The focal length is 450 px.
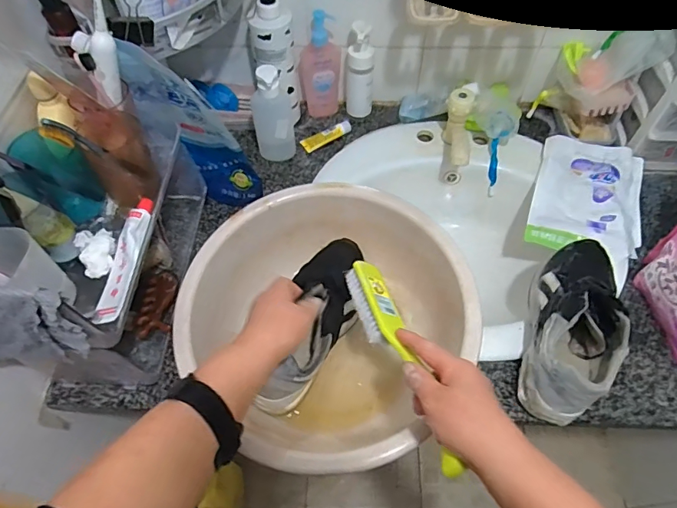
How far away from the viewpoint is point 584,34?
75.9 centimetres

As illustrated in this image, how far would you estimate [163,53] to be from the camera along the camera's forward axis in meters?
0.62

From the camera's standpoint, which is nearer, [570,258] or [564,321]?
[564,321]

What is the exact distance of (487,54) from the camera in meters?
0.79

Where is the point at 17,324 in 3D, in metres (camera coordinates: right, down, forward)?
(-0.284, 0.062, 0.402)

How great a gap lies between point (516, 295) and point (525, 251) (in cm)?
9.3

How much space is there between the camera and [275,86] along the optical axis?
677 mm

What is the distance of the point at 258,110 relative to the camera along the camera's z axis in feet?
2.33

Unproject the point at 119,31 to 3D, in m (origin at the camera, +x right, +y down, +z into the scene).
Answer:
(-0.268, -0.272, 0.556)

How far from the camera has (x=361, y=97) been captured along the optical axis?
2.689ft

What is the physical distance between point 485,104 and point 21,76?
2.256 feet

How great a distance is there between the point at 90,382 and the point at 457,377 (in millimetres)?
478

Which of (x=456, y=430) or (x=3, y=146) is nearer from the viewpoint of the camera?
(x=456, y=430)

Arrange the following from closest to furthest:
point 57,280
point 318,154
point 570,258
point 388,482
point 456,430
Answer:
1. point 456,430
2. point 57,280
3. point 570,258
4. point 318,154
5. point 388,482

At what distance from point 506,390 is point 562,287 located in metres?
0.15

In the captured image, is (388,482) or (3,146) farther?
(388,482)

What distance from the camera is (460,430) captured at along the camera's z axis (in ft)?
1.15

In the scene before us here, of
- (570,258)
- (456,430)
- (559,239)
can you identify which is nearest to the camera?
(456,430)

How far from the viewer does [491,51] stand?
0.79 m

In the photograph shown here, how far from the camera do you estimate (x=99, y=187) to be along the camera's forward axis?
0.55 m

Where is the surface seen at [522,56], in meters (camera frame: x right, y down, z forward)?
(0.324, -0.348, 0.800)

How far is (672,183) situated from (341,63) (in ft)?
1.98

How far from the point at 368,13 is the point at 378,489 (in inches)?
44.05
